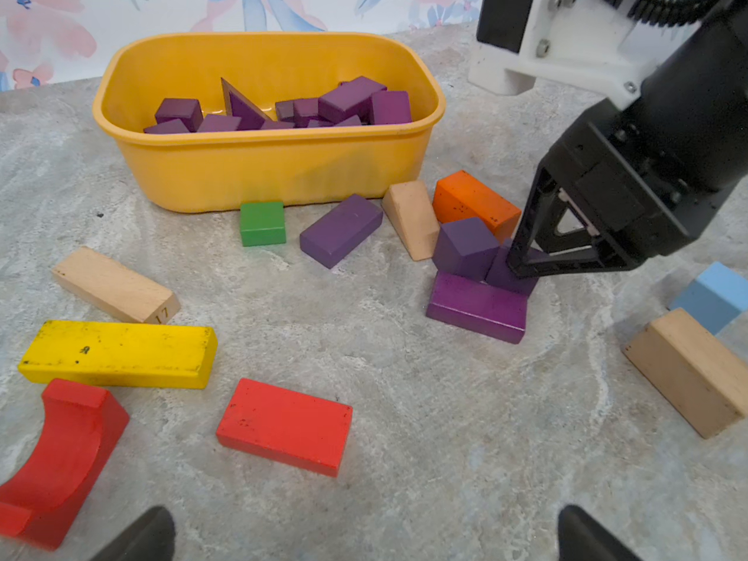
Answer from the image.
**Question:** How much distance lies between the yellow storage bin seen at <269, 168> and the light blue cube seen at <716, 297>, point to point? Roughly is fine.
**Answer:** Approximately 12 inches

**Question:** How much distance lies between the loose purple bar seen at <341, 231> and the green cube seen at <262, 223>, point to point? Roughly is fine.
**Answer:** Approximately 2 inches

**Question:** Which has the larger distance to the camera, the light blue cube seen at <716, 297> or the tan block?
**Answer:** The light blue cube

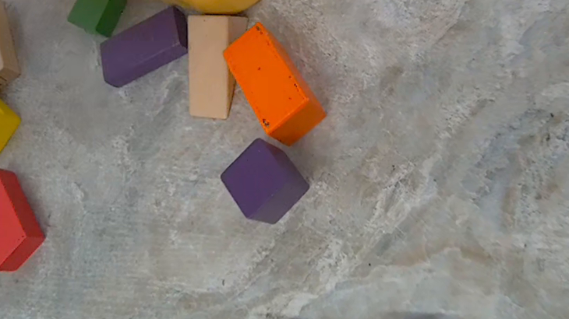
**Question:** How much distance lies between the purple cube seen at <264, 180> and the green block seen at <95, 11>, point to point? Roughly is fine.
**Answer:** Approximately 8 inches

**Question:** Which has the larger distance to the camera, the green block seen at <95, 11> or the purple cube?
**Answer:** The green block

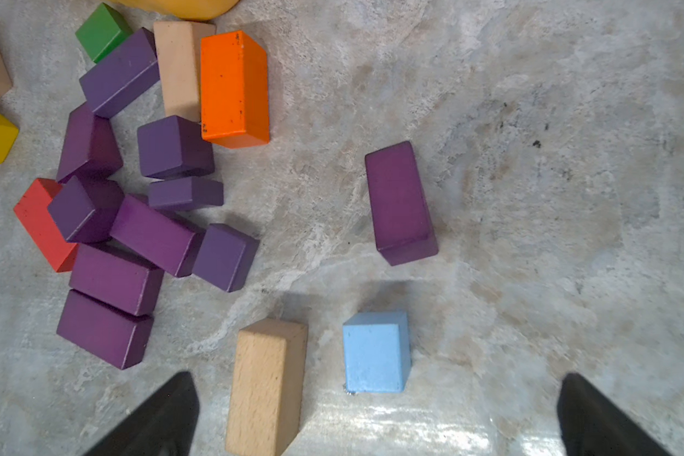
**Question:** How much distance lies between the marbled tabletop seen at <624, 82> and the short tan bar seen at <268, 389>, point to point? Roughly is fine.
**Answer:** Approximately 10 inches

